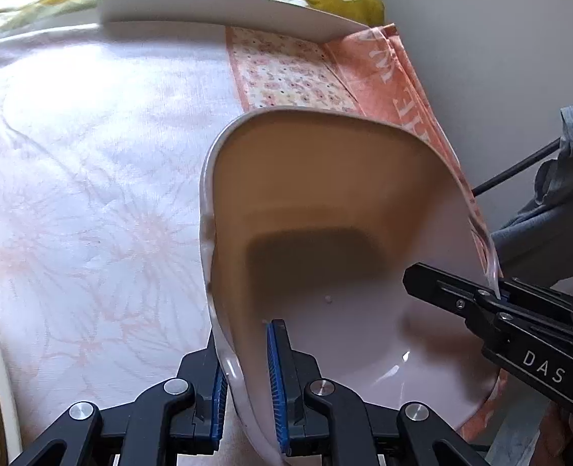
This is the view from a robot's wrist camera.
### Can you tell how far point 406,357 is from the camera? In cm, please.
17.0

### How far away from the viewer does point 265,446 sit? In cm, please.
7.5

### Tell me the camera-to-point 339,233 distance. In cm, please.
19.0

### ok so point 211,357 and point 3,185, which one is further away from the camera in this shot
point 3,185

